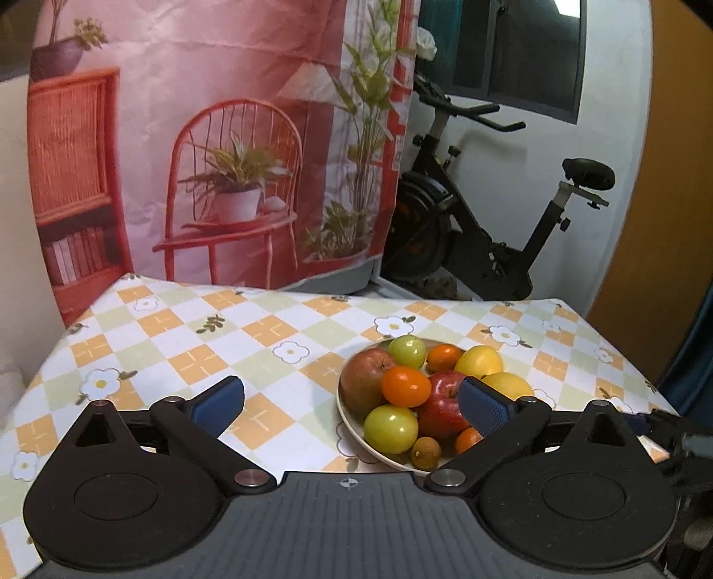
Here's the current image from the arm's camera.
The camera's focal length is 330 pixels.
Find the depth of the surface at x=460, y=172. Measure in cm. Digits only. 146.7
Find the distance between the surface at x=583, y=220 and the camera. Measure in cm. Digits only. 113.9
Which has the larger depth value, the surface at x=314, y=104 or the surface at x=526, y=318? surface at x=314, y=104
Find the distance between the surface at x=123, y=336 and the camera. Measure in cm. Digits only. 37.1
So how far away from us is the surface at x=444, y=357 in this picture? Measure in cm. Digits only. 37.3
depth of the surface at x=133, y=326
Measure in cm. Digits only. 39.3
Could you work out the distance between the surface at x=444, y=357 and the surface at x=583, y=220? Measure in cm. Digits only. 124.8
